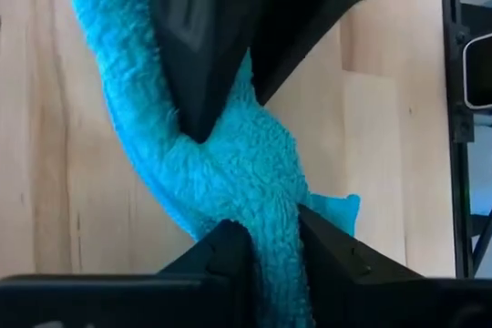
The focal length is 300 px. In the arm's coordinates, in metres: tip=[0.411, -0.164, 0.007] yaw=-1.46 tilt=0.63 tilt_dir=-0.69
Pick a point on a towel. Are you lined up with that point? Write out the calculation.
Towel: pixel (231, 178)
Where the gripper would land if lowered vertically: (260, 215)
Gap right in the image ≈ -0.022 m
Gap up in the image ≈ 0.014 m
Image right, in the arm's axes = (cos(yaw), sin(yaw)) = (cos(-1.46), sin(-1.46)) = (0.111, -0.994)
Image up, in the arm's axes = (-sin(yaw), cos(yaw)) = (0.994, 0.111)
Move = gap right × image right + gap up × image up = -0.022 × (0.111, -0.994) + 0.014 × (0.994, 0.111) = (0.011, 0.023) m
Goal = tip + move = (0.411, -0.164) + (0.011, 0.023) = (0.422, -0.141) m
Distance to move = √(0.011² + 0.023²) = 0.025 m
Lined up (within 0.02 m)? 0.025 ≥ 0.02, so no
